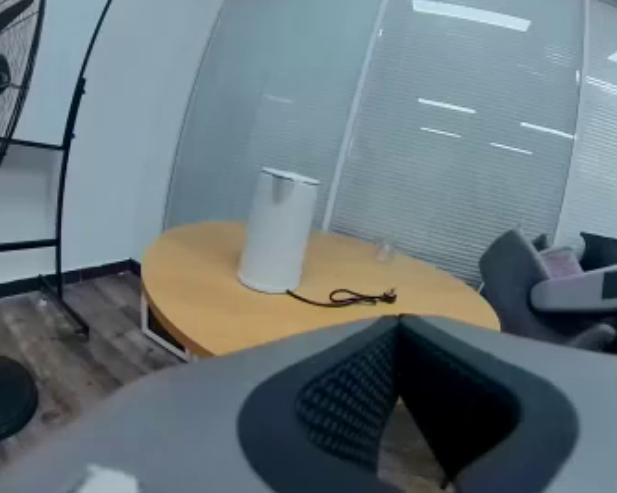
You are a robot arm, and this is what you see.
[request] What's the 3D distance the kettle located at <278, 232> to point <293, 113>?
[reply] 1022 mm.
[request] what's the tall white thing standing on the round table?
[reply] it looks like an electric kettle.
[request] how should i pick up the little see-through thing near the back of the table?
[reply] grip it lightly and move slowly, since it could be fragile and is easy to miss.
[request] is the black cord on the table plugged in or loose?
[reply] loose, not plugged in
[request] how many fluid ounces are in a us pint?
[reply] 16 fluid ounces
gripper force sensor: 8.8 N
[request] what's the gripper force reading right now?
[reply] 8.8 N
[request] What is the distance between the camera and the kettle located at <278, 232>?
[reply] 614 mm.
